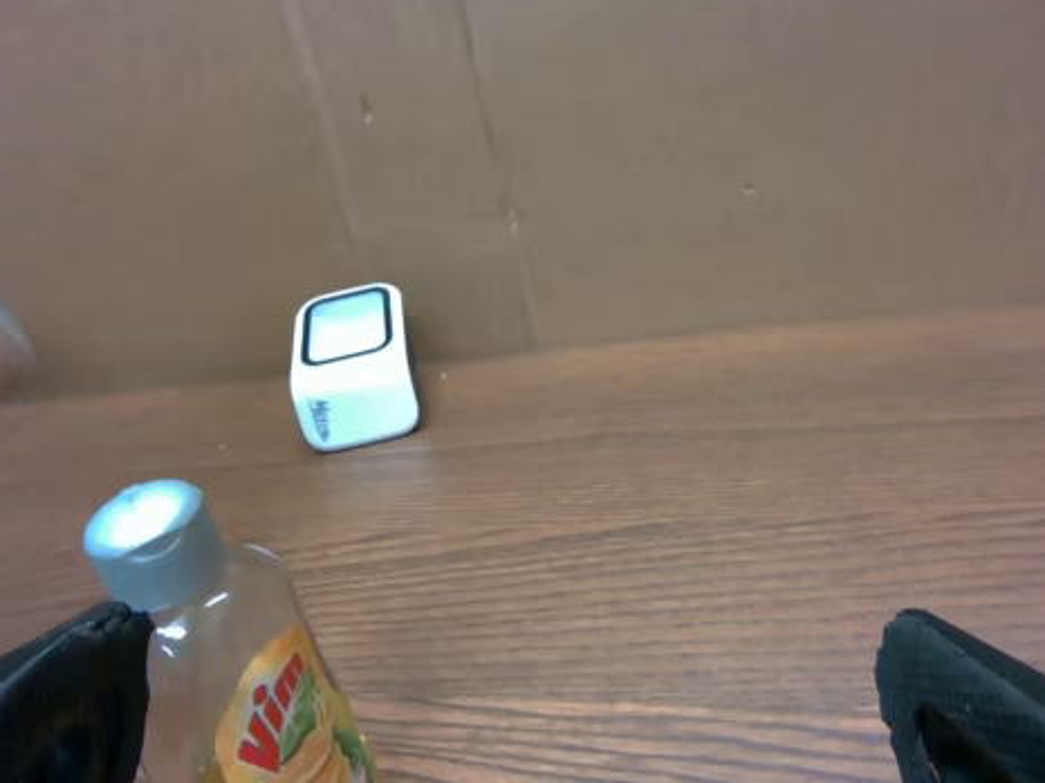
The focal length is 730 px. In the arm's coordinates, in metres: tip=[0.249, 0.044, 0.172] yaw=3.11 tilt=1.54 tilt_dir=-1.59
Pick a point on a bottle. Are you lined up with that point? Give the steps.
Bottle: at (252, 719)
Where the gripper would land if lowered vertically: below the picture
Offset right in the picture ≈ -0.100 m
Offset up in the picture ≈ 0.072 m
Picture right, in the arm's axes = (cos(yaw), sin(yaw)) = (cos(3.11), sin(3.11)) = (-1.000, 0.032)
Picture up, in the arm's axes = (-sin(yaw), cos(yaw)) = (-0.032, -1.000)
Move = offset right · picture right + offset up · picture up = -0.100 · (-1.000, 0.032) + 0.072 · (-0.032, -1.000) = (0.098, -0.075) m
Goal = tip + move = (0.249, 0.044) + (0.098, -0.075) = (0.347, -0.031) m
Distance to move = √(0.098² + (-0.075)²) = 0.123 m
Lined up (within 0.02 m)? 0.123 ≥ 0.02, so no
